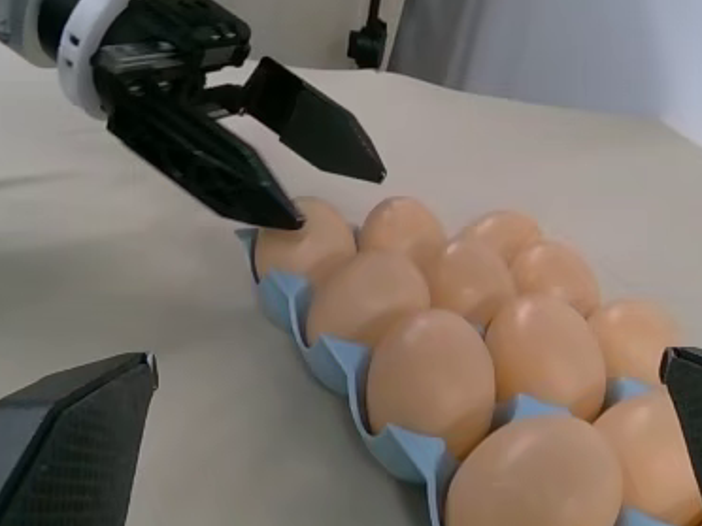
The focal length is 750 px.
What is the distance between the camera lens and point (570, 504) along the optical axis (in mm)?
192

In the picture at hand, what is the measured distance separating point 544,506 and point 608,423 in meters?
0.057

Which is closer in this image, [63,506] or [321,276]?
[63,506]

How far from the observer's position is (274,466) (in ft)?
0.824

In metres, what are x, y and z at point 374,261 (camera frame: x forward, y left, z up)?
(0.277, -0.009, 0.000)

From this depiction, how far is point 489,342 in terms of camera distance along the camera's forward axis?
0.267m

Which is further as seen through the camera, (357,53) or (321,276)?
(357,53)

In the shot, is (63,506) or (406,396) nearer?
(63,506)

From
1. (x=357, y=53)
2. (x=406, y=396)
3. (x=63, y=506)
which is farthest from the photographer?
(x=357, y=53)

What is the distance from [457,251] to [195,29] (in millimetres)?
135

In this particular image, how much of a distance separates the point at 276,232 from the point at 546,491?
151mm

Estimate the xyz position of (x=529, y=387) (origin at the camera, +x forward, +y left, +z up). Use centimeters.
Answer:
(25.2, -6.1, -4.3)

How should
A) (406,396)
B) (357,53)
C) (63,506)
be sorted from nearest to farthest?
(63,506) → (406,396) → (357,53)

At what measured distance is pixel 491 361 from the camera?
0.823 ft

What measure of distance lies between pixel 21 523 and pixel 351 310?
20.6 cm

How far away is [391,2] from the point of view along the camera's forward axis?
1061 mm

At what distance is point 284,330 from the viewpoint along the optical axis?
0.324 m

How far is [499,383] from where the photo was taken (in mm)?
257

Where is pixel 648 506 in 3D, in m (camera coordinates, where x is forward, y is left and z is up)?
(0.217, -0.090, -0.074)

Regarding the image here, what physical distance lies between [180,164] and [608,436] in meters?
0.177

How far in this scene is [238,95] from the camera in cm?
33.4

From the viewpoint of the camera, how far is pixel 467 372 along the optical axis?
9.30 inches

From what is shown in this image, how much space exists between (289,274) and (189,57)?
91 mm
